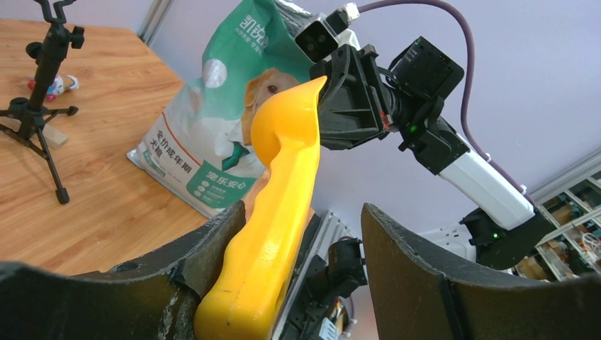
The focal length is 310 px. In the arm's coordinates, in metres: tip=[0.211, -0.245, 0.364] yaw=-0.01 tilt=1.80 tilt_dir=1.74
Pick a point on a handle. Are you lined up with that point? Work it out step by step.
Handle: at (280, 205)
Going straight down, the gripper lands: below the image
Error right in the image: about -0.018 m
Error up in the image: about -0.018 m, ignoring height (the point only appears above the landing spot because of the viewpoint)
Image right, in the arm's axes = (cos(yaw), sin(yaw)) = (cos(-0.01), sin(-0.01)) = (1.000, -0.010)
Image up, in the arm's axes = (-sin(yaw), cos(yaw)) = (0.010, 1.000)
Move = error right * image right + error up * image up = -0.018 * (1.000, -0.010) + (-0.018) * (0.010, 1.000) = (-0.018, -0.018) m
New position = tip + move = (0.211, -0.245) + (-0.018, -0.018) = (0.193, -0.263) m
Distance to move = sqrt((-0.018)^2 + (-0.018)^2) = 0.025 m
Lined up (within 0.02 m)? 0.025 >= 0.02, so no
